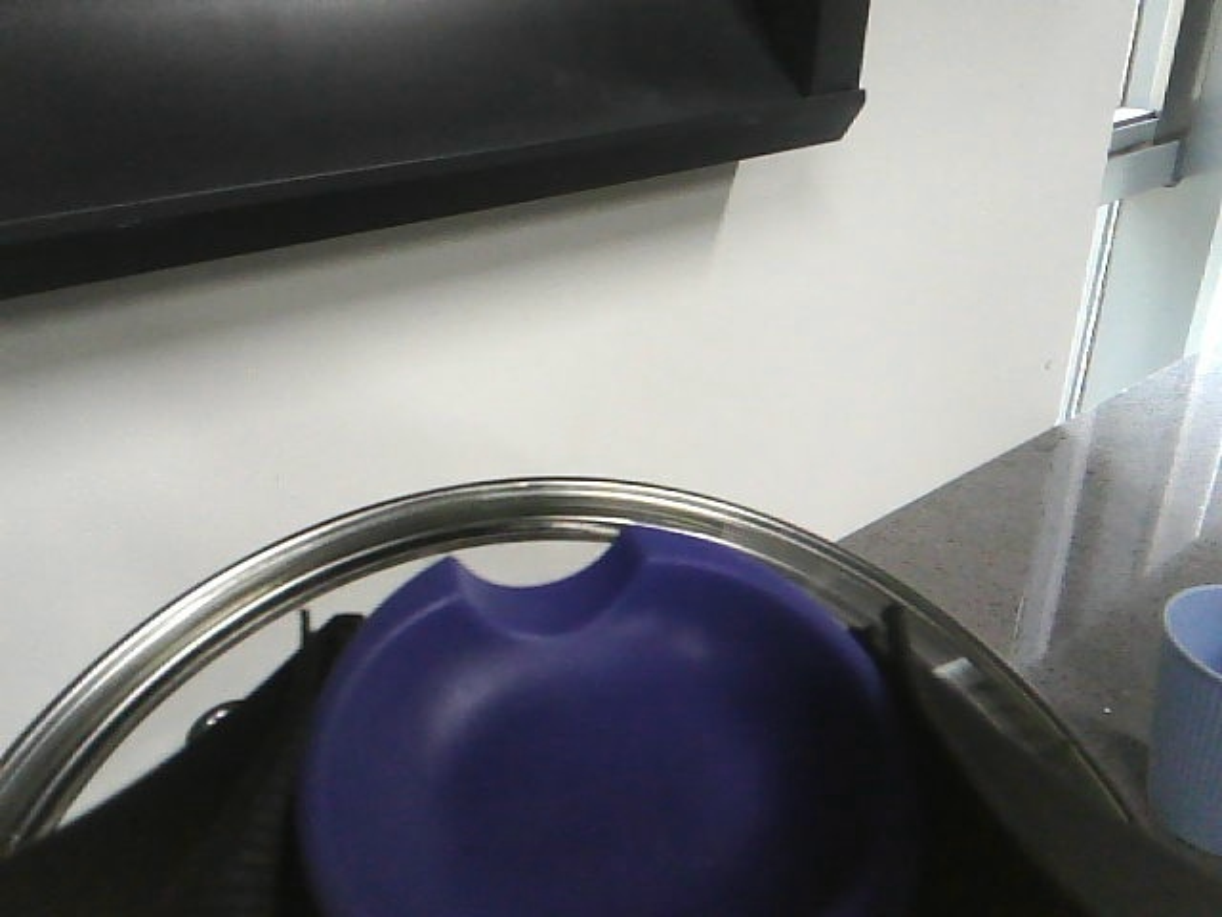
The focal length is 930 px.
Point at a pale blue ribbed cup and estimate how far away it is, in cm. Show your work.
Pixel: (1186, 736)
Endpoints: (1184, 591), (1184, 839)
Size in pixels = 839 - 591 = 248 px
True size ≈ 12.2 cm
Distance from the camera = focal length * true size / size in pixels = 930 * 12.2 / 248 = 45.8 cm
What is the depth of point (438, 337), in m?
0.430
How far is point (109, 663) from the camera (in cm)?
15.7
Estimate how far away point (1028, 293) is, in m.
0.730
